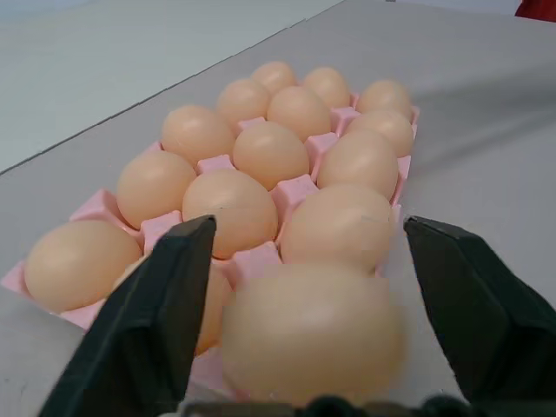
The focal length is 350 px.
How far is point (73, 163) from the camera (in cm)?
23.2
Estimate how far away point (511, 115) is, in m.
0.297
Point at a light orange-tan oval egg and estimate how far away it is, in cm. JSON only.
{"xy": [296, 108], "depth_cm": 20.3}
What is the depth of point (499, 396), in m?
0.067
